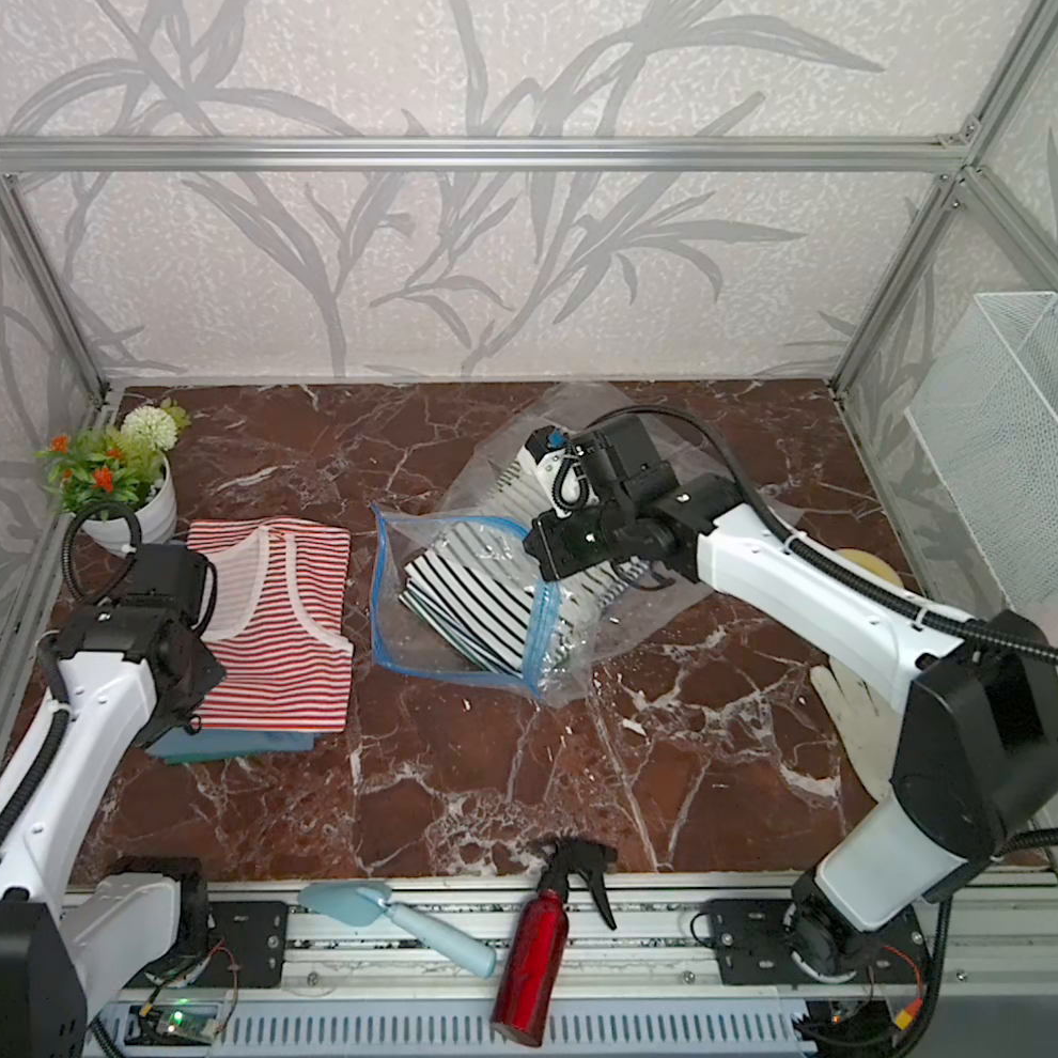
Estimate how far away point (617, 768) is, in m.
0.86
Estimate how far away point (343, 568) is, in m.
1.01
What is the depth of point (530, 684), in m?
0.79
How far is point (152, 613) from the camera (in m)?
0.59
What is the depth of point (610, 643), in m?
0.93
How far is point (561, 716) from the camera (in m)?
0.90
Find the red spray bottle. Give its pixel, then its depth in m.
(538, 920), 0.739 m
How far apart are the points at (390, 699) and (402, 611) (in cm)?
10.9
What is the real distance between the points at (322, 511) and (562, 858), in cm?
52.3
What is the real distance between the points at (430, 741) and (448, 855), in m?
0.12
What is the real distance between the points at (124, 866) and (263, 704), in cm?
21.8
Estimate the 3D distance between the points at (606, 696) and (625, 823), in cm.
13.8
